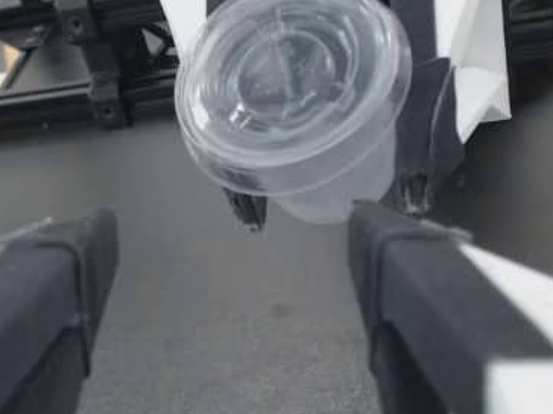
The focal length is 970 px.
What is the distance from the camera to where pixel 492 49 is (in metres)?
0.25

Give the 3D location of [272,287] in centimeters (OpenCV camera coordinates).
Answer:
(-0.2, 4.0, 47.8)

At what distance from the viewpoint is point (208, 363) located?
445 mm

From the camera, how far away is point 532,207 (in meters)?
0.49

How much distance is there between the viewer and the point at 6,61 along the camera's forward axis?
2.781 ft

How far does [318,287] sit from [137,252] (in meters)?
0.11

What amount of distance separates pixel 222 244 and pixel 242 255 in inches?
0.65

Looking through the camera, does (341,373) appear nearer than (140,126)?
Yes

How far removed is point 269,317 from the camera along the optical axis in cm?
46.1

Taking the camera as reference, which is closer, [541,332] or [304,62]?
[541,332]

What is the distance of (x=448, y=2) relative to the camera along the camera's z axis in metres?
0.23

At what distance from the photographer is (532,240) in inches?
18.53

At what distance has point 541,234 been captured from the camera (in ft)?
1.55

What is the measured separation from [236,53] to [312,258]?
0.30 meters

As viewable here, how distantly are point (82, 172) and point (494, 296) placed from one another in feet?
1.80

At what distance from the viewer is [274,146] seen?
18.3cm

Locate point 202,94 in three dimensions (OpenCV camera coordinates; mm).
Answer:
(-15, -23, 195)

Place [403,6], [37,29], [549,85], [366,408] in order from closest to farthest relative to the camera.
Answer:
1. [403,6]
2. [366,408]
3. [549,85]
4. [37,29]

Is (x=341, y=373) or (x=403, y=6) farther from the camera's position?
(x=341, y=373)

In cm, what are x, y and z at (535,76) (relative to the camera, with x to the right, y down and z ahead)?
(15.5, -7.8, 59.5)

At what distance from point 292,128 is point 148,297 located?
321mm

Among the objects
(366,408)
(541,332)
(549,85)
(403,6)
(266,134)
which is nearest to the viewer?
(541,332)

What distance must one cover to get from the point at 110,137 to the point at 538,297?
57.9cm
